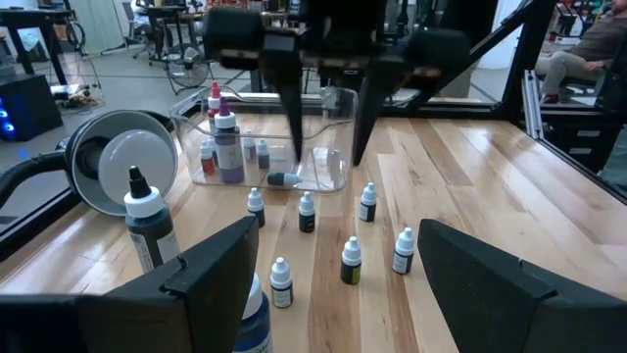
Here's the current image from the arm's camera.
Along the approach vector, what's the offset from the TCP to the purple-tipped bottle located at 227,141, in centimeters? 32.5 centimeters
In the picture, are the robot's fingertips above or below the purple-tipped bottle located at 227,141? below
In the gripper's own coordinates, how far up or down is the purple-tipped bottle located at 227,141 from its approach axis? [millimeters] 44 millimeters down
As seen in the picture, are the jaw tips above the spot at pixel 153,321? yes
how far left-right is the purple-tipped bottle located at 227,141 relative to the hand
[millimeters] 131 millimeters to the left
